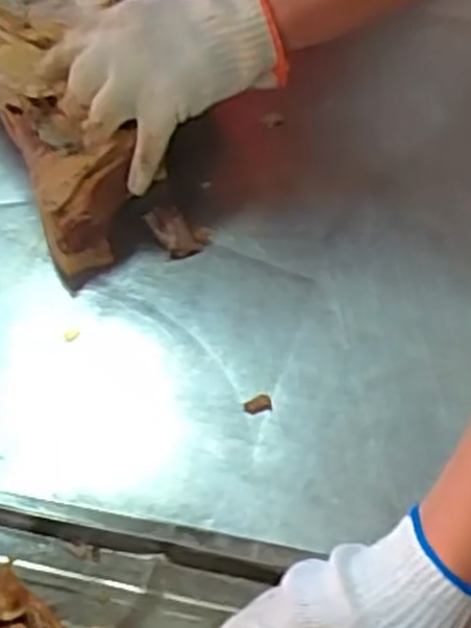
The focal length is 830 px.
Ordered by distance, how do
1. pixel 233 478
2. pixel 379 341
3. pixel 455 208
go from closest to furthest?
pixel 233 478 < pixel 379 341 < pixel 455 208

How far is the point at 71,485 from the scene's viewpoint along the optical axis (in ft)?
1.810

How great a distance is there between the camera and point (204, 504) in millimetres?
552

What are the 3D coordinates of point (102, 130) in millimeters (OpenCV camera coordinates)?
(-92, -126, 580)

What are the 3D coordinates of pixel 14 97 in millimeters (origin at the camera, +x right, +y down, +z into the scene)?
(-168, -164, 632)

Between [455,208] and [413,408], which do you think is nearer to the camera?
[413,408]

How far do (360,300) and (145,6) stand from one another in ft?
0.835

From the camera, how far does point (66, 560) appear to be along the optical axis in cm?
52.3

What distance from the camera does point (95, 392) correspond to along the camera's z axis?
1.926ft

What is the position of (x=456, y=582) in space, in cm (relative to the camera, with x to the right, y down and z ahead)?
(11.0, 13.5, 41.8)

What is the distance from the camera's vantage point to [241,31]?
560 mm

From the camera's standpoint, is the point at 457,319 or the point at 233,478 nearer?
the point at 233,478

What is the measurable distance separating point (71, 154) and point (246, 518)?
292 mm

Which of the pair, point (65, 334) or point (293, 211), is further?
point (293, 211)

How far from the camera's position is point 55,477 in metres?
0.554

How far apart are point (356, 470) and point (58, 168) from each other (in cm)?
29.9

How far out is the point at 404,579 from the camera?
0.426 meters

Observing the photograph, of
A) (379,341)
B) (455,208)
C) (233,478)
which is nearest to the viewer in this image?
(233,478)

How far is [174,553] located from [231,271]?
8.70 inches

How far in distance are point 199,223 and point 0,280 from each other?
15.9 centimetres

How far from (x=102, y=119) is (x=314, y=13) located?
15.3 centimetres

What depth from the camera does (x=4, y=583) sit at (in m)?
0.487

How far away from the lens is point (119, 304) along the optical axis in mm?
617
